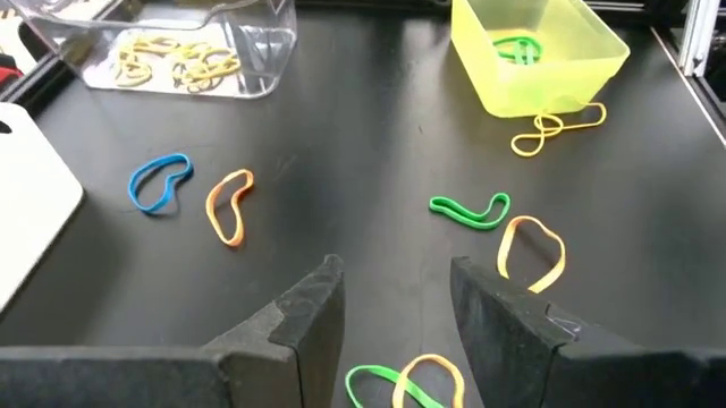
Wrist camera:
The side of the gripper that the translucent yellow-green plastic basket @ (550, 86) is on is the right.
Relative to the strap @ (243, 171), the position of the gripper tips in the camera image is lower.
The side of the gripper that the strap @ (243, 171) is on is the left.
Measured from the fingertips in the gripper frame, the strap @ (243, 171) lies 12.1 cm to the left, 2.7 cm down and 22.4 cm forward.
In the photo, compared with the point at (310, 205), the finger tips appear lower.
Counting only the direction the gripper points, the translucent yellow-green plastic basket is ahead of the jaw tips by 27.0 cm.
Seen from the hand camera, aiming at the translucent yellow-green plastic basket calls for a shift up.
